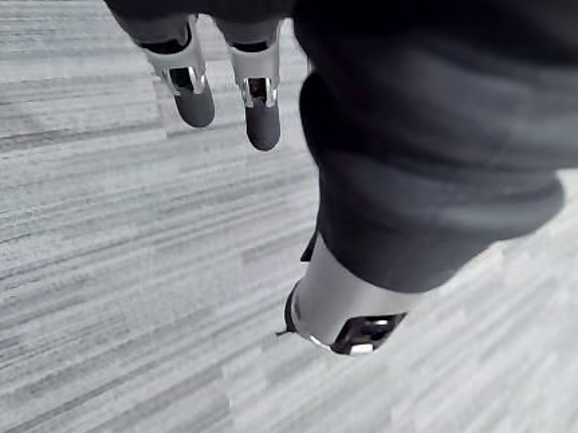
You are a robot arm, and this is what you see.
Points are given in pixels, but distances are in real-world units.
Q: Work out how far pixel [286, 142] is from pixel [97, 192]. Write numbers in words.
A: thirty-four centimetres
Q: From pixel [166, 420], how far is pixel [354, 260]? Write numbers in words.
A: seventy-one centimetres
Q: Quick check: how far is pixel [361, 266] from pixel [118, 243]? Write numbers in words.
A: fifty-eight centimetres
